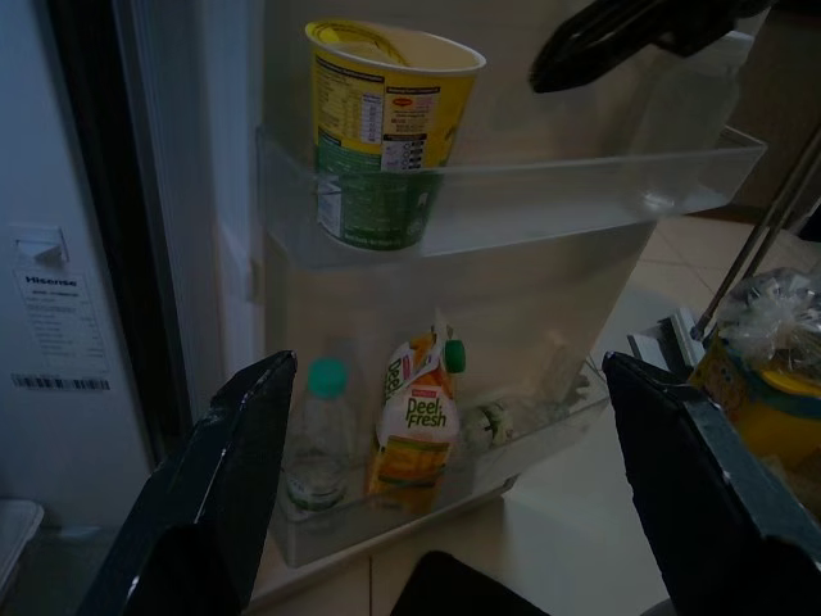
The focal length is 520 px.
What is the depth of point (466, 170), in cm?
28.1
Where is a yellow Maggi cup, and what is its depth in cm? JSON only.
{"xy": [391, 86], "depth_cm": 23.4}
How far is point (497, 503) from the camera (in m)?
0.911
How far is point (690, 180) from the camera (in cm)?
42.2
